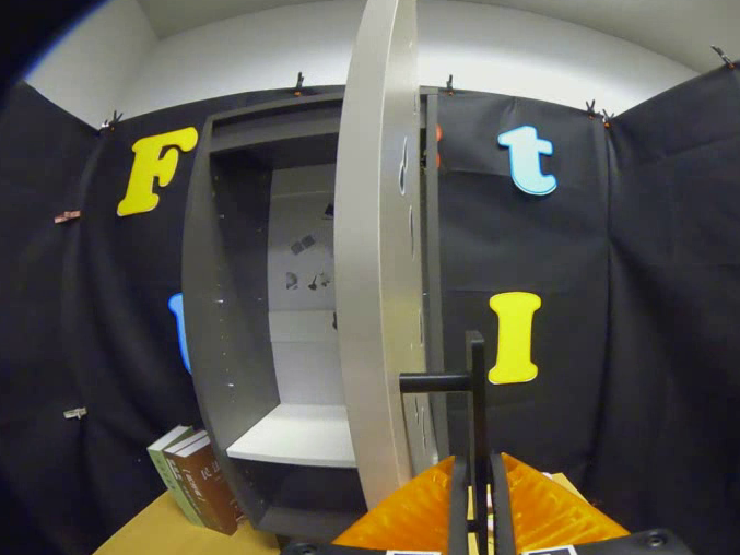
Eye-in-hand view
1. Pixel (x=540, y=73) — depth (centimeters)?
about 92.9 cm
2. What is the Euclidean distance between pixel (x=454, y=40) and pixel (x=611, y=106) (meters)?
about 0.614 m
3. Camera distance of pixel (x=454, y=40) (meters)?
about 0.935 m
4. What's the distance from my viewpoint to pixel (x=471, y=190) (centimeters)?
about 77.5 cm
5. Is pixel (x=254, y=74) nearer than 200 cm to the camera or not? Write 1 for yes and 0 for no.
1
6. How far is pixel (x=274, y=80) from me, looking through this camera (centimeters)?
about 84.6 cm
